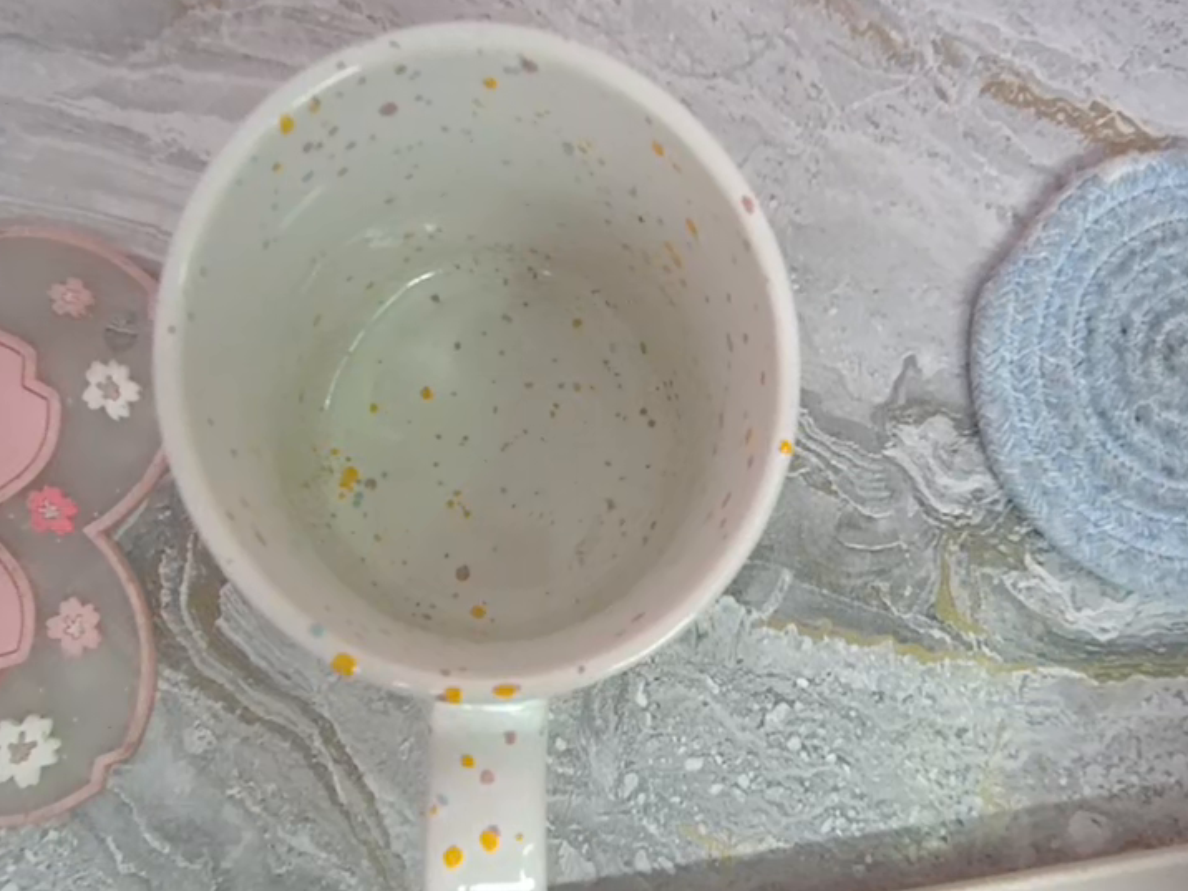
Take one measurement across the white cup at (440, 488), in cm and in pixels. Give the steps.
True size ≈ 8.7 cm
Edges: (247, 603), (790, 283)
Apparent size = √((790 − 247)² + (603 − 283)²) = 630 px
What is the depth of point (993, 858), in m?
0.271
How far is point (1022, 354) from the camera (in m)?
0.271
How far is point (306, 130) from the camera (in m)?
0.159
